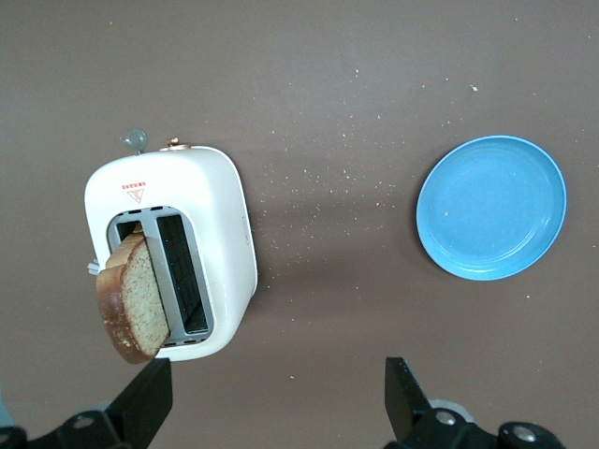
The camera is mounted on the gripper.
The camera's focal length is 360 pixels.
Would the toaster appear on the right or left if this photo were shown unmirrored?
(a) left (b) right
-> (a) left
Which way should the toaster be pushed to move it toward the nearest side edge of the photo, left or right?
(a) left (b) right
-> (a) left
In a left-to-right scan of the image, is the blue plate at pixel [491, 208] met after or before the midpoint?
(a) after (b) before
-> (a) after
